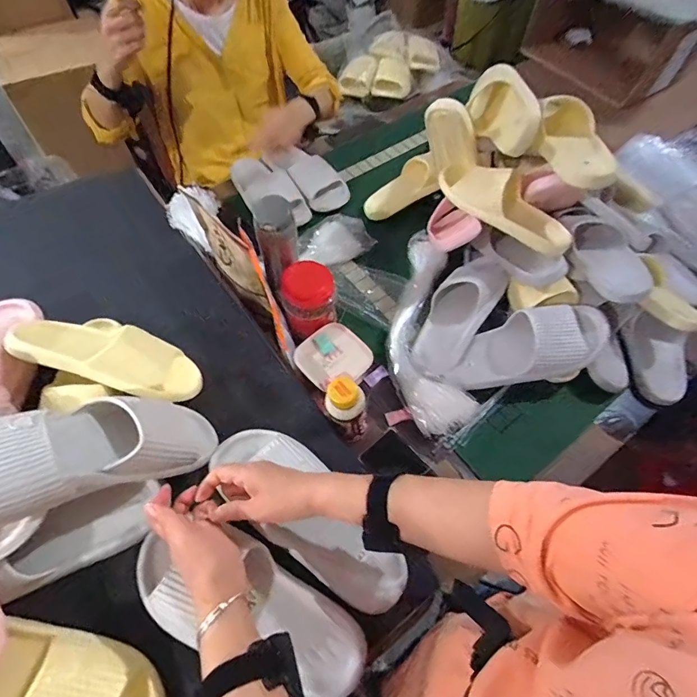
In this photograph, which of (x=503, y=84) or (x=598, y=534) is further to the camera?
(x=503, y=84)

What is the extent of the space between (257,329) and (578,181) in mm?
554

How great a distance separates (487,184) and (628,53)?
678mm

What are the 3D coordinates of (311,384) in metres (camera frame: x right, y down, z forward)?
(-0.061, 0.059, 0.683)

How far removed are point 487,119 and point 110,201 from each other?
760mm

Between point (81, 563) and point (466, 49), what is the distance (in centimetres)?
181.3

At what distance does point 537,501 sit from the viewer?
1.052 feet

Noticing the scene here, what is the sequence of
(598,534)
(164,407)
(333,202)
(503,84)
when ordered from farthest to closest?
(333,202), (503,84), (164,407), (598,534)

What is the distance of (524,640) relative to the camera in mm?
320

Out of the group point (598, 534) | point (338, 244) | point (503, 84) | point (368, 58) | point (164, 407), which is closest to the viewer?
point (598, 534)

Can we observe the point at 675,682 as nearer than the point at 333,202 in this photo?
Yes

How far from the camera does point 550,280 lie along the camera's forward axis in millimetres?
747

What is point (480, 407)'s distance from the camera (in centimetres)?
70.4

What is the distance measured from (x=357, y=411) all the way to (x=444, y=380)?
21.7cm

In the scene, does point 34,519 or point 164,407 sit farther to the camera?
point 164,407

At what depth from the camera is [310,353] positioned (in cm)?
70.8

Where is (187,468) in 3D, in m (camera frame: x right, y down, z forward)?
(-0.203, 0.151, 0.526)

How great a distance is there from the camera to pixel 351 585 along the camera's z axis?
479 millimetres

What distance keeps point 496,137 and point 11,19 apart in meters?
1.94

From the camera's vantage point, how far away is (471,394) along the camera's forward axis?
2.385 feet

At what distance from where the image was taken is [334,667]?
1.427 feet

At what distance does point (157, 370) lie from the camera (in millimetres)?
570

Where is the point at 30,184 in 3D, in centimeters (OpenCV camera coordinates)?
(-77.3, -39.9, 101.4)
